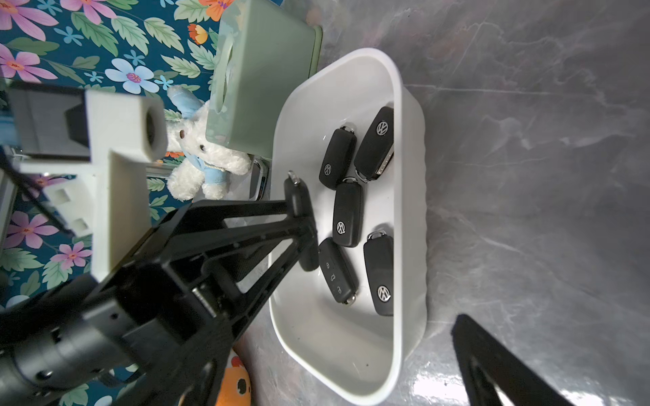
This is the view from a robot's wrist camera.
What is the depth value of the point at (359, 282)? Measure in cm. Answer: Approx. 24.1 cm.
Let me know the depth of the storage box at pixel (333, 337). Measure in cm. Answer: Approx. 22.6 cm.
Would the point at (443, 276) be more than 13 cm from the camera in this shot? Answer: Yes.
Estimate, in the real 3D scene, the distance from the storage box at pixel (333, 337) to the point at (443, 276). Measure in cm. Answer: Approx. 12.1 cm.
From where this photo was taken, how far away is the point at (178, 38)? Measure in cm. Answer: Approx. 44.3 cm.
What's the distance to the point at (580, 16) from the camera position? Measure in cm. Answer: Approx. 13.6 cm.
